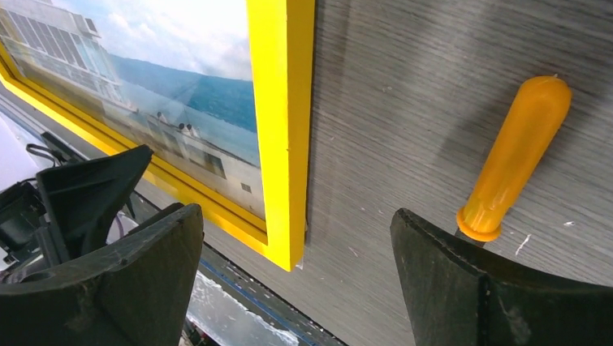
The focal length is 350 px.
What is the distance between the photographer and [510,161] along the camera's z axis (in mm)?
125

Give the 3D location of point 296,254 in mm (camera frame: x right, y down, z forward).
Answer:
(-7, 61, 266)

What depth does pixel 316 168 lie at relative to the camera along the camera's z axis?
0.714 feet

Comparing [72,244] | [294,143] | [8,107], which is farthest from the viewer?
[8,107]

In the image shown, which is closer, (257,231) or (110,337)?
(110,337)

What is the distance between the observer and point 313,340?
43.2cm

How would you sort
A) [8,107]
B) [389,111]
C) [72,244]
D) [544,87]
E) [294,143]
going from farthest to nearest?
[8,107]
[72,244]
[294,143]
[389,111]
[544,87]

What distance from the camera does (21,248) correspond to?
1.484 ft

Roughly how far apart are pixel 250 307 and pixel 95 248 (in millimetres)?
300

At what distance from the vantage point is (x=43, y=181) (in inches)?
9.85

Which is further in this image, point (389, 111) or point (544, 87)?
point (389, 111)

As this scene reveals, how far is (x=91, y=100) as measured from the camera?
34.7 centimetres

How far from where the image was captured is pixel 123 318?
3.27 inches

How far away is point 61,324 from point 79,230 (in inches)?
8.29

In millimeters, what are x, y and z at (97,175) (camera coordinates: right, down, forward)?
(-164, 2, 272)

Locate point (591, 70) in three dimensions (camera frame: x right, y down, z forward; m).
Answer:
(0.088, -0.032, 0.108)

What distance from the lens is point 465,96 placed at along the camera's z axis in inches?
5.36

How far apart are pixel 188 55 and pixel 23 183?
16.62 inches

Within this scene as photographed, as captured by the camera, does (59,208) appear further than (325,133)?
Yes

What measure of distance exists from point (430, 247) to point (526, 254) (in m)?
0.093

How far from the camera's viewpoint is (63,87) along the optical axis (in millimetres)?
372

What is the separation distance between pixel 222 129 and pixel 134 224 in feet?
1.392

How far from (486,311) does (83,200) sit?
276 mm
